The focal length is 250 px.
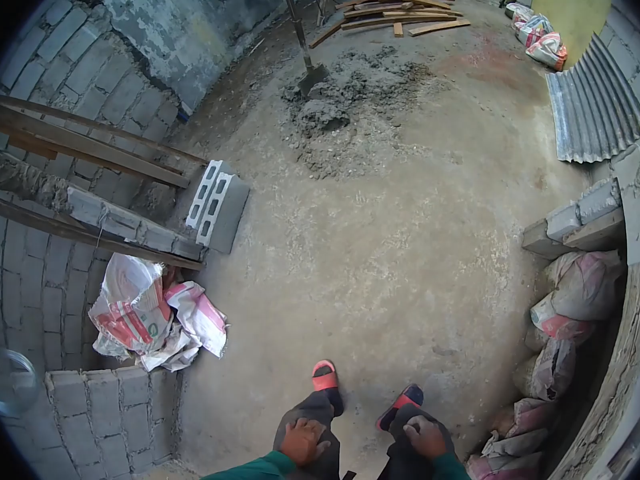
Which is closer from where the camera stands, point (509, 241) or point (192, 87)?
point (509, 241)

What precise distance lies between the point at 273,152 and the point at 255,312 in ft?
3.052

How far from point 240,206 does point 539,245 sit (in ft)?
5.081

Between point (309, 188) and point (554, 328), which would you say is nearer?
point (554, 328)

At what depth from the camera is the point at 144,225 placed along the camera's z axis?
91.1 cm

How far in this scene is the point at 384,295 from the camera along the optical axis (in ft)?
3.470

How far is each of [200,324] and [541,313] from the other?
174.0 centimetres

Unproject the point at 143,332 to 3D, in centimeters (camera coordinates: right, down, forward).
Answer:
(-97.9, 49.8, 102.2)

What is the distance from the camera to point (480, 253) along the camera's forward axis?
98.4cm

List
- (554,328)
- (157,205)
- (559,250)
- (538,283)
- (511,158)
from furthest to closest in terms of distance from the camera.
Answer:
(157,205) → (511,158) → (538,283) → (559,250) → (554,328)

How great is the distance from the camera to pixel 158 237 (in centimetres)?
100.6

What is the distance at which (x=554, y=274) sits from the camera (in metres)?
0.722

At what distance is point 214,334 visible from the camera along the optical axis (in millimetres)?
1235

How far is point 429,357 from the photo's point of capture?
939mm

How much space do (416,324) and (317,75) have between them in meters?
1.493

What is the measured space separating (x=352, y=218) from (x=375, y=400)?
2.913ft

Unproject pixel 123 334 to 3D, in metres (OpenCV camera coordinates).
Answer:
(-1.176, 0.554, 1.027)

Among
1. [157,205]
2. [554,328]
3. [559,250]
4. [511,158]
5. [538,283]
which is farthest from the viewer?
[157,205]

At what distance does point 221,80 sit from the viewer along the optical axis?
1.897 meters

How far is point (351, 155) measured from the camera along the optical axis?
1218mm

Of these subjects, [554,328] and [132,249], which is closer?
[554,328]

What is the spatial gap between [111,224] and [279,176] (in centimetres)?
92.4

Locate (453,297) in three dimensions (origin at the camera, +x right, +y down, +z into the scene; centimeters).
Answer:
(59.8, 26.1, 97.2)
